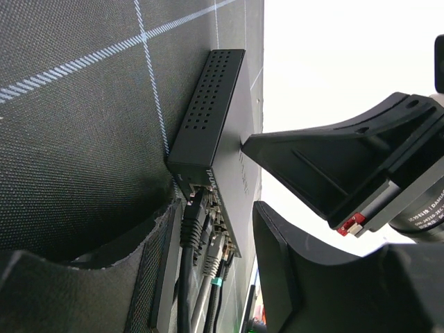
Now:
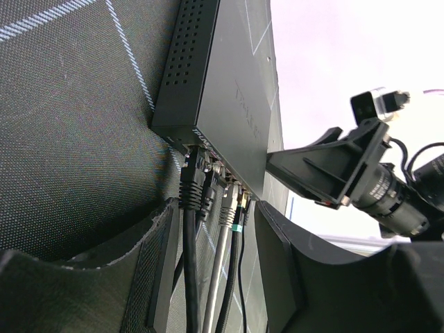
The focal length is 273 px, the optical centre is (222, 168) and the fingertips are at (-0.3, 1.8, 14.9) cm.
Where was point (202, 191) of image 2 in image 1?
[201, 231]
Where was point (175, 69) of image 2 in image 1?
[196, 115]
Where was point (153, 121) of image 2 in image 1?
[170, 158]
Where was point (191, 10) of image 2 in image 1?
[217, 63]
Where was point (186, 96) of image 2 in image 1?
[204, 140]
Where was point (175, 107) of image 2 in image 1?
[190, 147]
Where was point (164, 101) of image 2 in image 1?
[181, 142]
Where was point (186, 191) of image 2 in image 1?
[188, 228]
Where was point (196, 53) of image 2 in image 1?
[218, 100]
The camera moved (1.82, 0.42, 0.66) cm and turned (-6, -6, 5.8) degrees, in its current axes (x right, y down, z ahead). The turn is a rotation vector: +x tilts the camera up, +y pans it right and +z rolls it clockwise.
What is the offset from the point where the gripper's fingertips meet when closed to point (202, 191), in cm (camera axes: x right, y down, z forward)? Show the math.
Same point in image 1: (201, 231)
Lens distortion: small
Without the rotation = (201, 231) rotated by (6, 6, -5.8) degrees = (235, 202)
Shift in x = 235 − 202 = 33 px
Pixels from centre = 235 − 222 = 13 px
Depth = (focal length × move right − pixels from centre × move ahead) ÷ shift = (273 × 1.82 − 13 × 0.66) ÷ 33 = (496.86 − 8.58) ÷ 33 = 488.28 ÷ 33 = 14.8 cm
Right of the camera = (x − centre x) × depth ÷ focal length = (202 − 222) × 14.8 ÷ 273 = -1.1 cm
Down from the camera = (y − centre y) × depth ÷ focal length = (191 − 168) × 14.8 ÷ 273 = 1.2 cm
Offset = (right, down, depth) − fingertips = (-1.1, 1.2, 14.8) − (-0.3, 1.8, 14.9) = (-0.8, -0.6, -0.1) cm
Between the fingers? yes
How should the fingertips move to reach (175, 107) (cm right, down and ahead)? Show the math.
Same point in image 1: (190, 147)
Lens distortion: small
Without the rotation = (190, 147) rotated by (6, 6, -5.8) degrees = (215, 120)
Shift in x = 215 − 175 = 40 px
Pixels from centre = 215 − 222 = -7 px
Depth = (focal length × move right − pixels from centre × move ahead) ÷ shift = (273 × 1.82 − (-7) × 0.66) ÷ 40 = (496.86 − (-4.62)) ÷ 40 = 501.48 ÷ 40 = 12.5 cm
Right of the camera = (x − centre x) × depth ÷ focal length = (175 − 222) × 12.5 ÷ 273 = -2.2 cm
Down from the camera = (y − centre y) × depth ÷ focal length = (107 − 168) × 12.5 ÷ 273 = -2.8 cm
Offset = (right, down, depth) − fingertips = (-2.2, -2.8, 12.5) − (-0.3, 1.8, 14.9) = (-1.9, -4.6, -2.4) cm
Between the fingers? no
